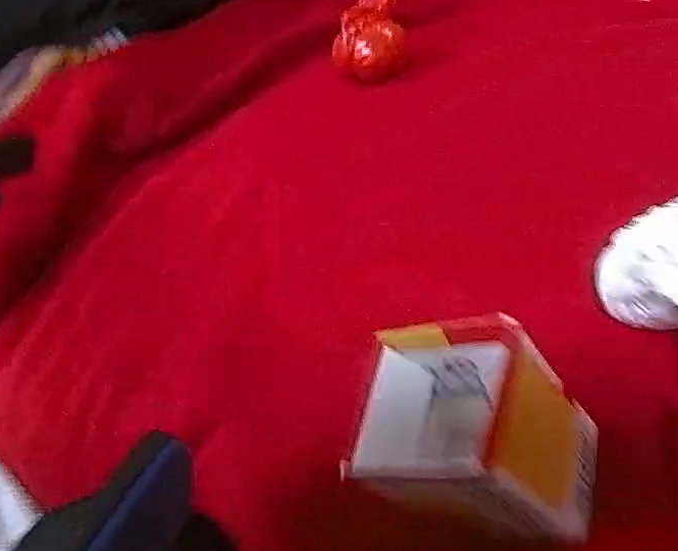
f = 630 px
Would the surface at (67, 388) be more than 30 inches from the camera in this shot?
1: Yes 2: No
2
does the camera sit more than 10 inches from the surface at (6, 13)
1: No 2: Yes
2
what depth is the surface at (520, 247) at
1: 11.9 inches 2: 2.9 inches 3: 4.6 inches 4: 7.4 inches
1
Quick one: depth of the surface at (441, 307)?
1: 5.4 inches 2: 7.8 inches 3: 11.3 inches
3
